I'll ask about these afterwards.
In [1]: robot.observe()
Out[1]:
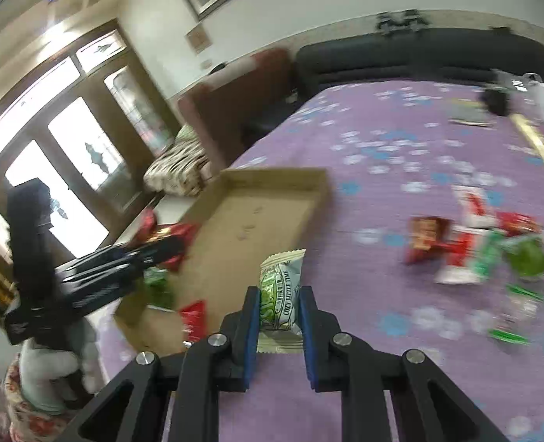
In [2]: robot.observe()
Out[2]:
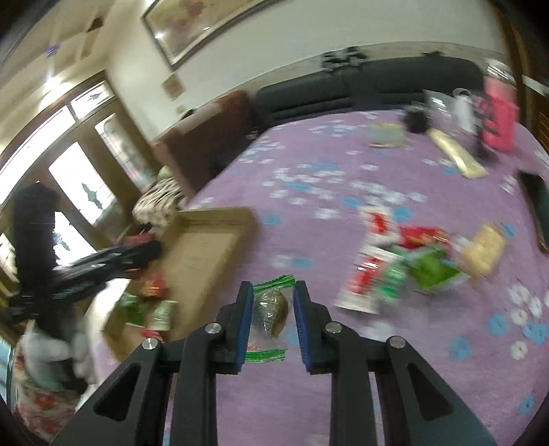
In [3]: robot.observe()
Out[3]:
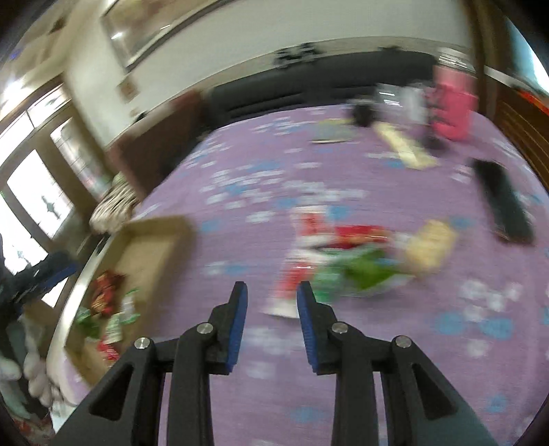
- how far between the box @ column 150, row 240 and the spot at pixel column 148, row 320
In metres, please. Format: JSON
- {"value_m": 0.18}
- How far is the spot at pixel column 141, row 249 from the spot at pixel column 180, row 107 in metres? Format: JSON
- {"value_m": 1.50}
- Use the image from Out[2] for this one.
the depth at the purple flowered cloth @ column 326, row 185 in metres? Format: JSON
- {"value_m": 0.34}
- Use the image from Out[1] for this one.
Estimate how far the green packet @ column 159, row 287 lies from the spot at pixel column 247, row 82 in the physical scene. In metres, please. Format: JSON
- {"value_m": 1.45}
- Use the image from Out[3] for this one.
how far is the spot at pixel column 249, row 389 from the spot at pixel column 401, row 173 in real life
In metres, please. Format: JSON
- {"value_m": 0.33}
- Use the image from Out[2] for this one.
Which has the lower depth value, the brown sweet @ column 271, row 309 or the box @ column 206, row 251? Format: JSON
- {"value": "brown sweet"}
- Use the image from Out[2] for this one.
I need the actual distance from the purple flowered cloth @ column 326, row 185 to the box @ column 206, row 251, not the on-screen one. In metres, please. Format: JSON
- {"value_m": 0.23}
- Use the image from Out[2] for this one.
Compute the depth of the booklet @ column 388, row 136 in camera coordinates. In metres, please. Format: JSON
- {"value_m": 0.37}
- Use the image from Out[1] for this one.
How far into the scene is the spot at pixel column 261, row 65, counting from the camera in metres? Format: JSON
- {"value_m": 1.39}
